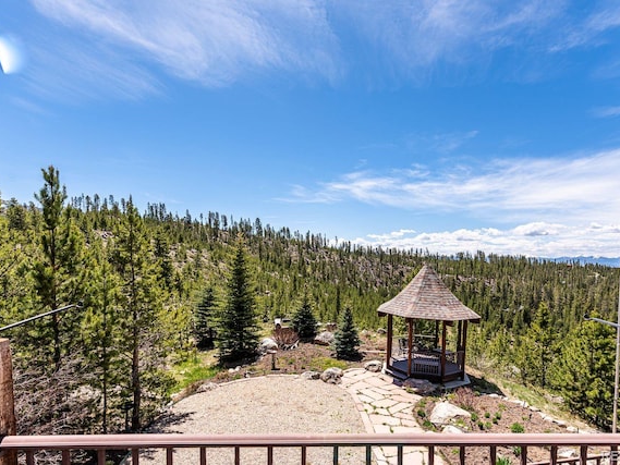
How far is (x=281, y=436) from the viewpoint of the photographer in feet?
4.93

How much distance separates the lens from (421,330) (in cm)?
1780

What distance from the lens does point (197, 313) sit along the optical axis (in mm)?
19525

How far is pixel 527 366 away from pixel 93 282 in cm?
2598

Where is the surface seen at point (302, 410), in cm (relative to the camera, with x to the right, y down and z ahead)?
(-18, 484, 882)

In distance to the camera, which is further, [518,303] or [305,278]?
[518,303]

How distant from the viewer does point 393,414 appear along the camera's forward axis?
8.11m

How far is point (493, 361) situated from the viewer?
52.7 feet

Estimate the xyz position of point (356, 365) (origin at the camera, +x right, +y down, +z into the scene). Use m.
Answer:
(1.83, 5.11, 12.36)

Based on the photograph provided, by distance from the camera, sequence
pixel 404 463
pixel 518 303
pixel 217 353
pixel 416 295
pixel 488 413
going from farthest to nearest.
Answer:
1. pixel 518 303
2. pixel 217 353
3. pixel 416 295
4. pixel 488 413
5. pixel 404 463

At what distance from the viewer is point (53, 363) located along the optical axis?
746 cm

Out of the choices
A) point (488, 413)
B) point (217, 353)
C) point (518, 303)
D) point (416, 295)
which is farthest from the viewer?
point (518, 303)

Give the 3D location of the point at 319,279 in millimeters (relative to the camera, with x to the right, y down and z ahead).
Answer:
(1600, 7123, 48843)

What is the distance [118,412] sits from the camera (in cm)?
899

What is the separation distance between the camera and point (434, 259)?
74.4 meters

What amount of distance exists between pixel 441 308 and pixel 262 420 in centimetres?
624

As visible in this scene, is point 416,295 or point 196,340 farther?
point 196,340

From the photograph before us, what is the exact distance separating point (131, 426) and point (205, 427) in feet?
7.15

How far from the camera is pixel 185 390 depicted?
11.8 meters

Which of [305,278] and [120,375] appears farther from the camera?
[305,278]

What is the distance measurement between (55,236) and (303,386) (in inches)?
312

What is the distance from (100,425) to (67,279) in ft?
12.4

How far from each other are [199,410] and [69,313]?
428 centimetres
